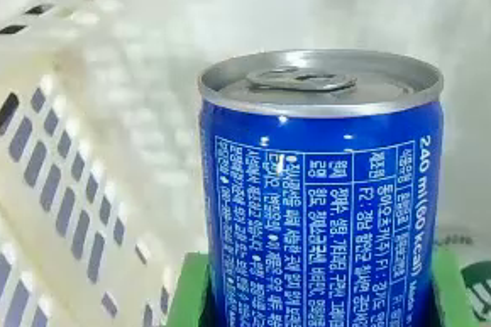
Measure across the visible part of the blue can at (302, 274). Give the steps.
Actual size ~ 4.5 cm
Endpoints: (210, 275), (431, 273)
Apparent size = sqrt((431 - 210)**2 + (275 - 273)**2) = 221 px
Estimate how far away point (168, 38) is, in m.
0.267
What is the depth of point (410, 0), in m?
0.248
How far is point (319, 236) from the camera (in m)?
0.108
